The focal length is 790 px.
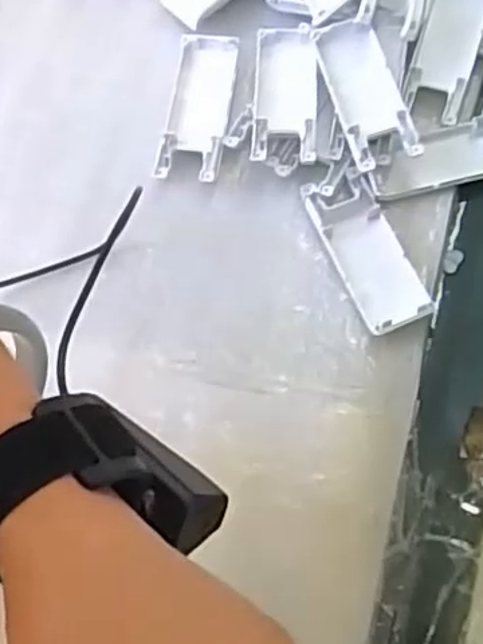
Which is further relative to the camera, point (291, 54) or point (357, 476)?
point (291, 54)

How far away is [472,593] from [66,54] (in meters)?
0.416

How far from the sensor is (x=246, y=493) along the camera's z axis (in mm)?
414

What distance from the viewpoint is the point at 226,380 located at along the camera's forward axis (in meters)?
0.437

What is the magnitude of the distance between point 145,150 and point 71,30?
0.116 meters

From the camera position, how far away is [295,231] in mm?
473

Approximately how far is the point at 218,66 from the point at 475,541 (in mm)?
330

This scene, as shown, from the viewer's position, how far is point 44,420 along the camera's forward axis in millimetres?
242

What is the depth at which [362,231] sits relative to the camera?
0.468 metres

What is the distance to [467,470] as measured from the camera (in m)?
0.419

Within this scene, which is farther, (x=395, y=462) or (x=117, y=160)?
(x=117, y=160)

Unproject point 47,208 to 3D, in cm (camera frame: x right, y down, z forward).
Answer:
(-11.9, -7.0, 48.6)

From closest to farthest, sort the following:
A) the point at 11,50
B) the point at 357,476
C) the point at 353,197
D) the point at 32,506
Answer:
the point at 32,506
the point at 357,476
the point at 353,197
the point at 11,50

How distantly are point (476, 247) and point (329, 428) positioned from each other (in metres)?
0.143

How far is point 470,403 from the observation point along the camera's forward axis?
42.8 centimetres

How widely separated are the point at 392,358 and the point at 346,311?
38 millimetres

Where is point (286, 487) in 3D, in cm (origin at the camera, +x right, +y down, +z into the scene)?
(2.4, 8.7, 41.5)

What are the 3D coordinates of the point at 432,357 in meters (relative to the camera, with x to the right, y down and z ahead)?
(0.110, 0.020, 0.449)

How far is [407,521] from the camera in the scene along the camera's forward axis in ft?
1.354

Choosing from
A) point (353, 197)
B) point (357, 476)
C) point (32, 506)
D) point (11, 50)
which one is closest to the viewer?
point (32, 506)

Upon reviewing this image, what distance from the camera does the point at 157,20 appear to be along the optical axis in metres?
0.533

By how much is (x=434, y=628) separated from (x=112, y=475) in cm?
23.1

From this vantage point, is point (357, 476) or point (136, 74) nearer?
point (357, 476)
